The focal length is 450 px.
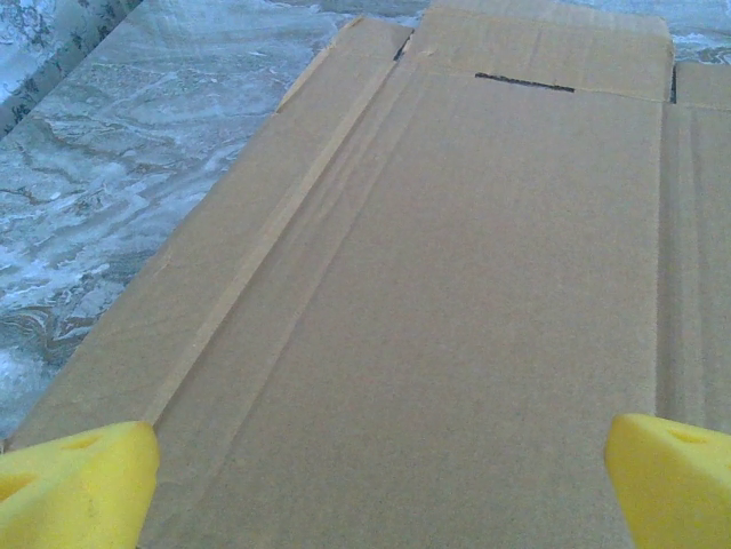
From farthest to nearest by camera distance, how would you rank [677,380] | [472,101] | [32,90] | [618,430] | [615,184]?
[32,90]
[472,101]
[615,184]
[677,380]
[618,430]

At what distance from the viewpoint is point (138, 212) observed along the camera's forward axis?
0.710 feet

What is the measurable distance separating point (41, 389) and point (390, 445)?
0.130 meters

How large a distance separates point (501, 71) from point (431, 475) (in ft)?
0.790

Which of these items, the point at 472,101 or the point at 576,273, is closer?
the point at 576,273

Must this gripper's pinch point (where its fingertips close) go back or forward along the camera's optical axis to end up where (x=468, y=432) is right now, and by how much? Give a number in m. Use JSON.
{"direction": "forward", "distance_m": 0.055}

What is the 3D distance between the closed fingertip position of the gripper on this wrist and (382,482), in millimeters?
55

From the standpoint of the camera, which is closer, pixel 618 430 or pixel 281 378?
pixel 618 430

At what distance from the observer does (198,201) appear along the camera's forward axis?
0.219 m

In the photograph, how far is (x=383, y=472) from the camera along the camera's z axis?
141 millimetres

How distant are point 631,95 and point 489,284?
0.165m

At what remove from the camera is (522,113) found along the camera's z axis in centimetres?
24.9

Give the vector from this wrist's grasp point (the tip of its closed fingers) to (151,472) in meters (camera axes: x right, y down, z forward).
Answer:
(-0.047, 0.006, 0.000)

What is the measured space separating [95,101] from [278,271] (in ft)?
0.630

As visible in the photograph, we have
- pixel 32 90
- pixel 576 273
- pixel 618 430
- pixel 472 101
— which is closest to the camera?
pixel 618 430

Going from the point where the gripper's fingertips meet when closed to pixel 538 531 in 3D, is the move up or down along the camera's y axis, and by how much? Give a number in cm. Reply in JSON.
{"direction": "down", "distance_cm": 4.0}

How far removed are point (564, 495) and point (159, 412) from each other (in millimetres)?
136

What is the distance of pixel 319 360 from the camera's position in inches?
6.51

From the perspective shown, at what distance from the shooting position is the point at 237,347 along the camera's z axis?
0.559 ft

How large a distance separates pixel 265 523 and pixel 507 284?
0.401 feet

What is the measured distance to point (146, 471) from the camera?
3.58 inches

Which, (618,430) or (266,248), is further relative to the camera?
(266,248)

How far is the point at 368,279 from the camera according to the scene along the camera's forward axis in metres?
0.186

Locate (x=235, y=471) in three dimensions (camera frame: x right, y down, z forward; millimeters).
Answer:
(-44, 63, 143)

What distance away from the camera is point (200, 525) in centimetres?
13.4

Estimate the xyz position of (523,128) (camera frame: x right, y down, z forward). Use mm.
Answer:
(83, -79, 241)

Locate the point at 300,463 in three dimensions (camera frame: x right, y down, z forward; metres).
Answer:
(-0.023, 0.061, 0.144)
